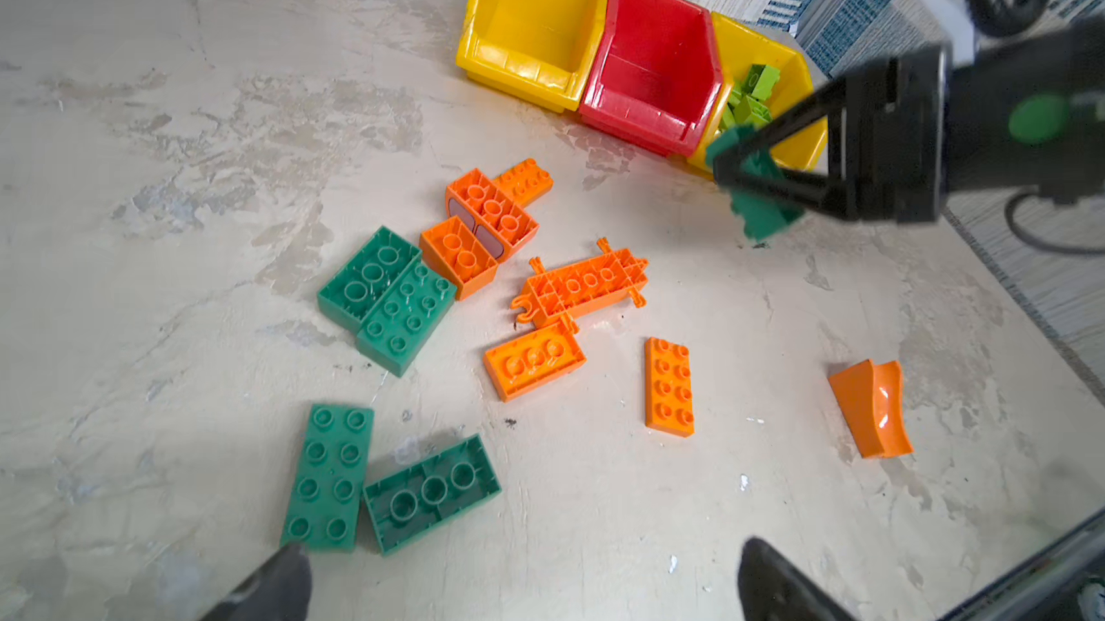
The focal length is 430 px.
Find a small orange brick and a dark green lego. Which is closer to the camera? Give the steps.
Small orange brick: at (670, 394), depth ≈ 30.5 cm
Dark green lego: at (416, 499), depth ≈ 21.6 cm
Comparison: 21.6 < 30.5
Answer: dark green lego
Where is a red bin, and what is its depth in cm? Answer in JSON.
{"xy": [657, 75], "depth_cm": 53.1}
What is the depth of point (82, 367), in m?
0.222
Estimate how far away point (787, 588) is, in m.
0.079
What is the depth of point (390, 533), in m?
0.211
